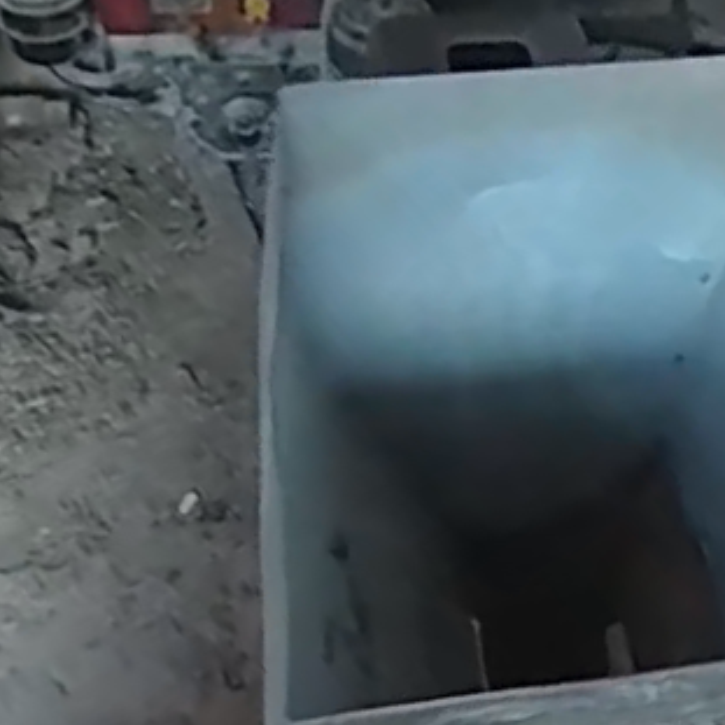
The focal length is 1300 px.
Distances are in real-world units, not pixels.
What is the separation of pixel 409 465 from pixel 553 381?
0.078 metres

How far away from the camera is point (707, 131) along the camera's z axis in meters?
0.556

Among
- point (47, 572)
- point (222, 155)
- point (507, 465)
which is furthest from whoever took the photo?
point (222, 155)

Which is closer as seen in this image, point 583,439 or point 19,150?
point 583,439

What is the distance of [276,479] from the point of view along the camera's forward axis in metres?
0.508

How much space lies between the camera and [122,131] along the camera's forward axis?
2.410m

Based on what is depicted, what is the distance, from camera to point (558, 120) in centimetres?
55.7

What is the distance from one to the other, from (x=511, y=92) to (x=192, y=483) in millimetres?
1418

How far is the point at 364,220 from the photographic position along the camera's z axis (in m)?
0.563

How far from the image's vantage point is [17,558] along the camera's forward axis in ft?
6.058

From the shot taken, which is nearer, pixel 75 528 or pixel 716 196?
pixel 716 196

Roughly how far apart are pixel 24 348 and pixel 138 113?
0.475 meters

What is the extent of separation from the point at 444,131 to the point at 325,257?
7.4 centimetres

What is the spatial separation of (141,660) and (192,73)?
97.3 cm

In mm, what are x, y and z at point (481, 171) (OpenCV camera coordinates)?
(52, -83, 564)

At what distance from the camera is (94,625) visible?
175.8 centimetres

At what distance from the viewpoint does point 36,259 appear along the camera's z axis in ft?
7.543

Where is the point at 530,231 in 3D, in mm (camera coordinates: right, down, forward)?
(74, -57, 572)

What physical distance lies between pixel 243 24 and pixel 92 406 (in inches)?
25.34

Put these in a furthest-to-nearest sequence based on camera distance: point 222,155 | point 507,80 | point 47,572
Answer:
point 222,155, point 47,572, point 507,80

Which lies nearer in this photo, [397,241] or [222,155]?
[397,241]

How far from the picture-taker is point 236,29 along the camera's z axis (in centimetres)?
208.7

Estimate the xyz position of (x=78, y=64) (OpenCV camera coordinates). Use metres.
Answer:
(-0.476, -0.501, 2.230)
